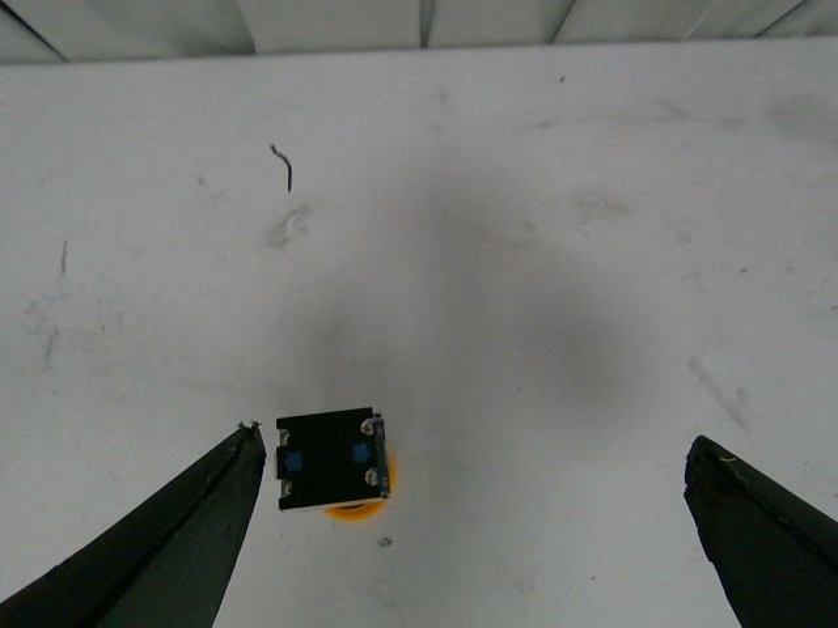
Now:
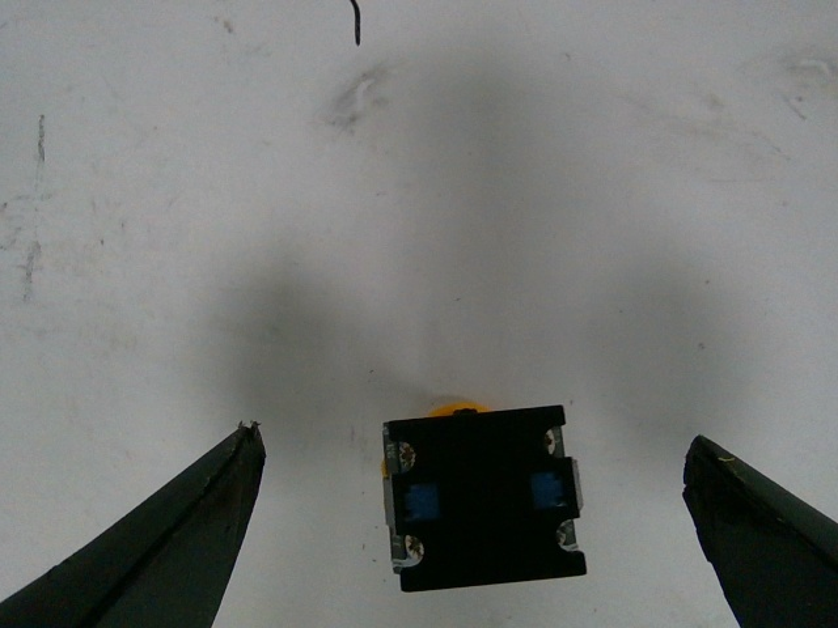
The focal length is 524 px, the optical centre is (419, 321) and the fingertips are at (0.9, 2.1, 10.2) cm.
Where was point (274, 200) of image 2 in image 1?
[227, 297]
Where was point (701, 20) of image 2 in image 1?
[519, 172]
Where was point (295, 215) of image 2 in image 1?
[242, 307]
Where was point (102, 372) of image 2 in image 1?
[99, 419]
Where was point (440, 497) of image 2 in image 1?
[302, 458]
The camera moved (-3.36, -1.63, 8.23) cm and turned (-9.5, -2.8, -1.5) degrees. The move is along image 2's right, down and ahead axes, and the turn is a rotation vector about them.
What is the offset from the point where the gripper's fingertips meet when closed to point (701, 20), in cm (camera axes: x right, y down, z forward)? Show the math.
Match in image 1: (519, 172)
Lens distortion: small
Without the rotation = (519, 172) rotated by (9.5, 2.8, 1.5) degrees = (559, 73)
Disparity in x = 559 − 701 = -142 px
Pixels from centre = 559 − 419 = 140 px
Depth = (focal length × move right − pixels from centre × move ahead) ÷ disparity = (524 × (-3.36) − 140 × 8.23) ÷ (-142) = (-1760.64 − 1152.2) ÷ (-142) = -2912.84 ÷ (-142) = 20.5 cm
Right of the camera = (x − centre x) × depth ÷ focal length = (701 − 419) × 20.5 ÷ 524 = 11.0 cm
Down from the camera = (y − centre y) × depth ÷ focal length = (20 − 321) × 20.5 ÷ 524 = -11.8 cm
From the fingertips = (right, down, depth) − fingertips = (11.0, -11.8, 20.5) − (0.9, 2.1, 10.2) = (10.1, -13.9, 10.3) cm
Between the fingers? no
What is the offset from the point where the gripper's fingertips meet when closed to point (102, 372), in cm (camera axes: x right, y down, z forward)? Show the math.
Match in image 1: (99, 419)
Lens distortion: small
Without the rotation = (99, 419) rotated by (9.5, 2.8, 1.5) degrees = (136, 322)
Disparity in y = 322 − 372 = -50 px
Pixels from centre = 322 − 321 = 1 px
Depth = (focal length × move down − pixels from centre × move ahead) ÷ disparity = (524 × (-1.63) − 1 × 8.23) ÷ (-50) = (-854.12 − 8.23) ÷ (-50) = -862.35 ÷ (-50) = 17.2 cm
Right of the camera = (x − centre x) × depth ÷ focal length = (102 − 419) × 17.2 ÷ 524 = -10.4 cm
Down from the camera = (y − centre y) × depth ÷ focal length = (372 − 321) × 17.2 ÷ 524 = 1.7 cm
From the fingertips = (right, down, depth) − fingertips = (-10.4, 1.7, 17.2) − (0.9, 2.1, 10.2) = (-11.3, -0.4, 7.0) cm
Between the fingers? no
